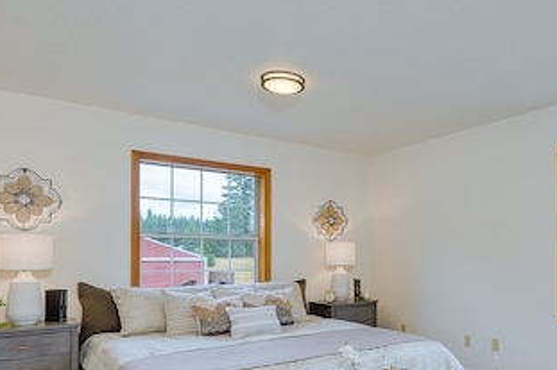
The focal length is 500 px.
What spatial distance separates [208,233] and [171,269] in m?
0.48

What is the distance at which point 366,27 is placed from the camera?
2778 millimetres

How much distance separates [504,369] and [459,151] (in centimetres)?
210

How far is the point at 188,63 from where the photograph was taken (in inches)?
135

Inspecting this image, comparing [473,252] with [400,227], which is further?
[400,227]

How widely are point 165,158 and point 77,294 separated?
1357 millimetres

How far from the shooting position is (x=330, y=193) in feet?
18.2

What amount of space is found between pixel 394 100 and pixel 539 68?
3.69 feet

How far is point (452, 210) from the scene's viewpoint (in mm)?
4667

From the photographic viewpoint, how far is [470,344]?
14.1ft

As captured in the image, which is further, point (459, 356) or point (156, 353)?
point (459, 356)

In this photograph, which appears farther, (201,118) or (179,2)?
(201,118)

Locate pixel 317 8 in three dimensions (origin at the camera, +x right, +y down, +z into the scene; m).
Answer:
(0.22, -0.87, 2.62)

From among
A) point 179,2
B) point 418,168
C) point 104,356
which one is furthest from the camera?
point 418,168

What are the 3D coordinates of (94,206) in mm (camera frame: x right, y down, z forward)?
(-1444, 211, 4441)

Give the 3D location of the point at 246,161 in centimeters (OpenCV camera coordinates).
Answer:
(-27, -20, 511)

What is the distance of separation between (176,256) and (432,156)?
106 inches

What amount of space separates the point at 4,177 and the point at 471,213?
12.5 ft

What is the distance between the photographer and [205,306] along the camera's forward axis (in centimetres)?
381

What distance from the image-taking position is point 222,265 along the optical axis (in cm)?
496

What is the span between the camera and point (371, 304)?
5.05m

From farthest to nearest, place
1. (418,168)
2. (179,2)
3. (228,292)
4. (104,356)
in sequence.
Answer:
(418,168)
(228,292)
(104,356)
(179,2)

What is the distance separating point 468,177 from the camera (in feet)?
14.9
